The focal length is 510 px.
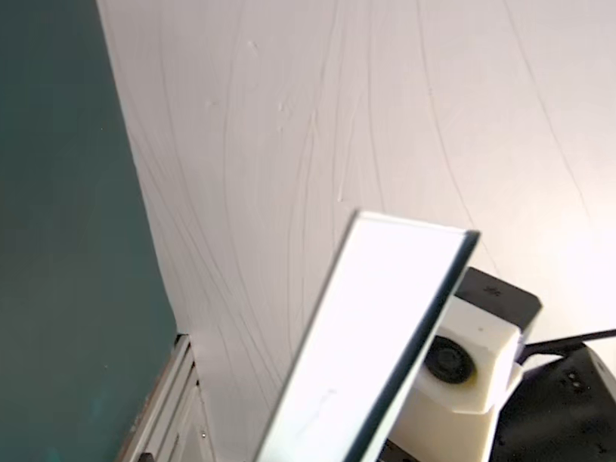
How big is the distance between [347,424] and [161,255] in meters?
0.579

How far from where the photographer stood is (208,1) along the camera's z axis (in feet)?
1.881

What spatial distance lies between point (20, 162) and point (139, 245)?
222mm

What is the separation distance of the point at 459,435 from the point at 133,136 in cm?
51.5

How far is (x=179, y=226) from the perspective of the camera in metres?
0.647

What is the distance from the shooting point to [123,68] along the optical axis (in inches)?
23.28

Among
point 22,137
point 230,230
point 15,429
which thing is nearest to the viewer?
point 15,429

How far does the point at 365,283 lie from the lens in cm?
10.2

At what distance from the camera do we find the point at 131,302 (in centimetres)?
51.9

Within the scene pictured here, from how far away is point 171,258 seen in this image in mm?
661

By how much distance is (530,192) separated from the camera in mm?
633

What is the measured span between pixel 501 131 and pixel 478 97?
41 millimetres

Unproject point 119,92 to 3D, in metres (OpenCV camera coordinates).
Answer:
(-0.231, -0.161, 0.599)

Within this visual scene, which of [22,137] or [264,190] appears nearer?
[22,137]

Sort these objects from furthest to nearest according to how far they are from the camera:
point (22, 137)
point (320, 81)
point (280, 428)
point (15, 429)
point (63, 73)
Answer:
point (320, 81), point (63, 73), point (22, 137), point (15, 429), point (280, 428)

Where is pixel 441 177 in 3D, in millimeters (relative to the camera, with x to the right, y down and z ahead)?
(137, -54, 628)

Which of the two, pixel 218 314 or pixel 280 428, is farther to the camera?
pixel 218 314

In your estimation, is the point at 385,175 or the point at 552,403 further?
the point at 385,175

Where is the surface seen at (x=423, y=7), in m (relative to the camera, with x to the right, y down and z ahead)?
(0.108, -0.211, 0.580)

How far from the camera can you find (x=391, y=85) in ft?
1.971

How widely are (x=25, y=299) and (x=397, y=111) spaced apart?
0.437 metres

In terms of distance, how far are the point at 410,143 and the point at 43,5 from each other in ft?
1.323

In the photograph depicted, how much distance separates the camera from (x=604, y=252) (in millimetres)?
649
